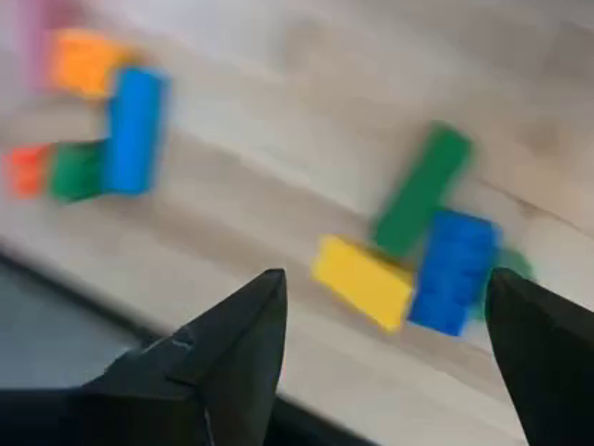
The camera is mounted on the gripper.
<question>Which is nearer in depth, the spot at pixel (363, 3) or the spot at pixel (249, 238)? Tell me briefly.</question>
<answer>The spot at pixel (363, 3) is nearer the lens.</answer>
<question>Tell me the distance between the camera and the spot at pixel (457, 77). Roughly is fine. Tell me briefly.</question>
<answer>Roughly 23 cm from the viewpoint.</answer>
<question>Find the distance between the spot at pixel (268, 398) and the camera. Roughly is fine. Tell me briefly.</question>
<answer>Somewhere near 9 cm.</answer>
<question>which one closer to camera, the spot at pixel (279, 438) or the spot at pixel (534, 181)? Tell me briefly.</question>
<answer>The spot at pixel (534, 181).</answer>
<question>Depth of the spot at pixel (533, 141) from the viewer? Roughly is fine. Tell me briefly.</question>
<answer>I'd say 22 cm.</answer>
